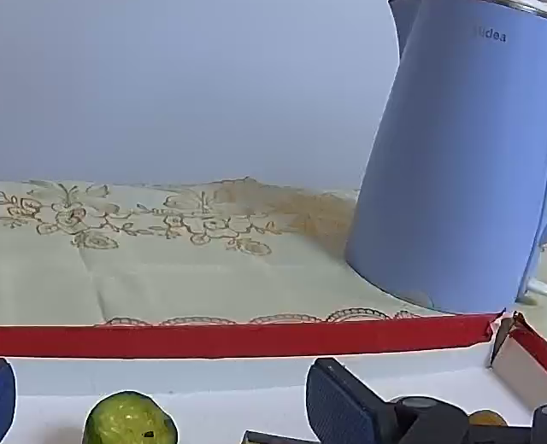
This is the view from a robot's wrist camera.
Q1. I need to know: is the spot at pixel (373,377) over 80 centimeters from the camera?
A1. no

